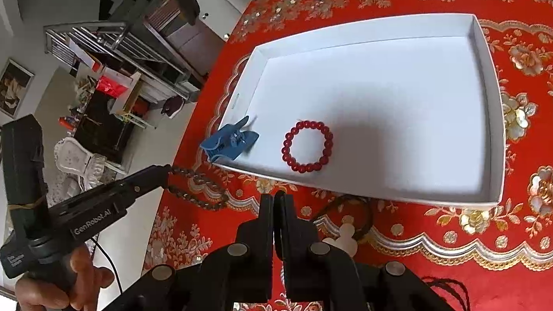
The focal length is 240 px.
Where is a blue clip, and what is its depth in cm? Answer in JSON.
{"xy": [228, 142], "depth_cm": 30.5}
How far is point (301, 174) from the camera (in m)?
0.264
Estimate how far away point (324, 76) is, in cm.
30.6
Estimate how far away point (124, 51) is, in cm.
179.3
